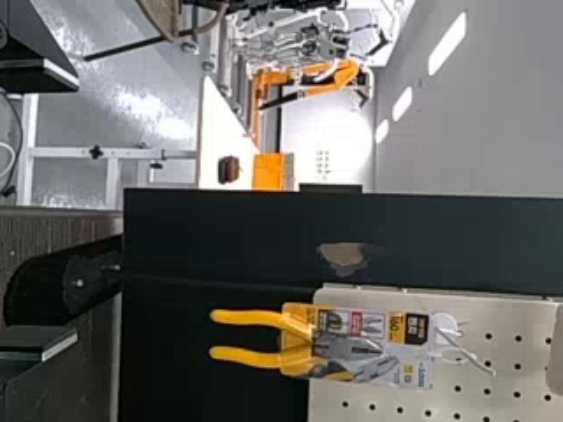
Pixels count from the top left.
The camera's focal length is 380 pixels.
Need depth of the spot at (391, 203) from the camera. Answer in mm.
Close to 468 mm.
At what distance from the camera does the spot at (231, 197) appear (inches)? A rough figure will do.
Roughly 19 in from the viewpoint.
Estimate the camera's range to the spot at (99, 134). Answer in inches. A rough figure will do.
It's roughly 67 in from the lens.
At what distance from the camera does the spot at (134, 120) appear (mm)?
It's roughly 2051 mm from the lens.
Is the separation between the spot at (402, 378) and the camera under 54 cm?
Yes
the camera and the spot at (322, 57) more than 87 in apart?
Yes
